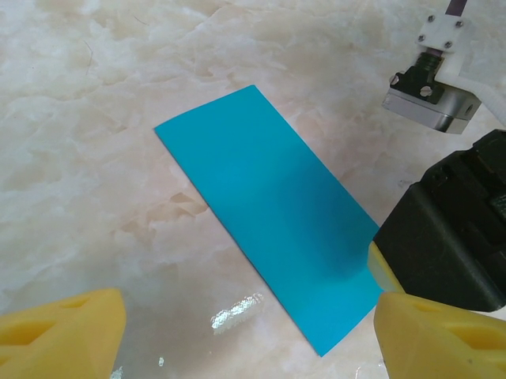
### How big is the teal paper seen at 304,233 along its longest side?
19.1 centimeters.

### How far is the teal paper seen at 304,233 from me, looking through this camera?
21.8 centimeters.

